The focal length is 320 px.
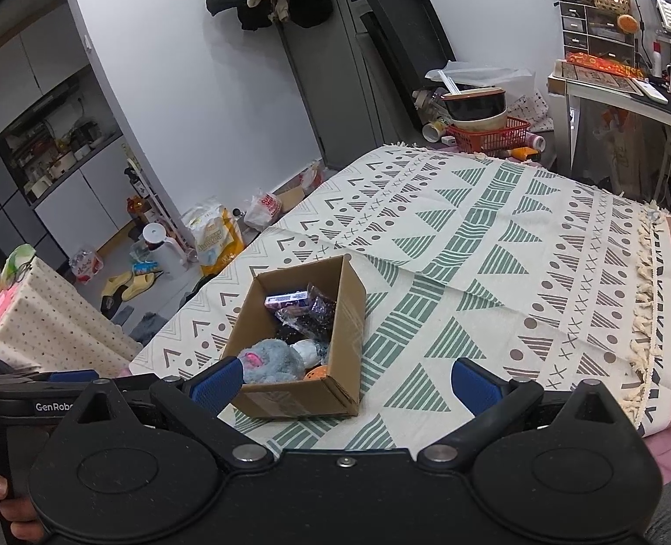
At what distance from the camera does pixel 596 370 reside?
0.28 m

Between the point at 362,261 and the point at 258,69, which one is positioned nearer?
the point at 362,261

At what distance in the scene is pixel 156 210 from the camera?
5.404ft

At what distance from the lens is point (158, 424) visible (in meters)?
0.08

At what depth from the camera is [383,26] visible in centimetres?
69.5

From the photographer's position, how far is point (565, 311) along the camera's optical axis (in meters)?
0.36

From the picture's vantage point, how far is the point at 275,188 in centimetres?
170.8

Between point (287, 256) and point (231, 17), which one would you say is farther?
point (231, 17)

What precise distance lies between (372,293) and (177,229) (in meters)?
1.43

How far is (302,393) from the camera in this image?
317 mm

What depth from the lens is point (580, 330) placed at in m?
0.33

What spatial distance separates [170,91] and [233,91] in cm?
31.9

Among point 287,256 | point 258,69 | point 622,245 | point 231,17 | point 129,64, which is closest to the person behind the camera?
point 622,245

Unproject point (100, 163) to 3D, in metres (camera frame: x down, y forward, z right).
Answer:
(-0.819, 1.852, -1.745)

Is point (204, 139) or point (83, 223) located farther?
point (83, 223)

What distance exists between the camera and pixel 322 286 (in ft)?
1.56

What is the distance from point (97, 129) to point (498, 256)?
9.243 feet

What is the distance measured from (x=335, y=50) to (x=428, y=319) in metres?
1.38

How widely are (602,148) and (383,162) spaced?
2.232ft

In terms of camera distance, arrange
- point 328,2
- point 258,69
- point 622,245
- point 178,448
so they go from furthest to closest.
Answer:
point 258,69 → point 328,2 → point 622,245 → point 178,448

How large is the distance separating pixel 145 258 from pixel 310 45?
1.39m

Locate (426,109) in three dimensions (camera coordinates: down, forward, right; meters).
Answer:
(-0.486, 0.852, 0.264)

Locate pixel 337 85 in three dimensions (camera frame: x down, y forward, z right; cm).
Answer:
(-92.3, 141.7, 0.4)
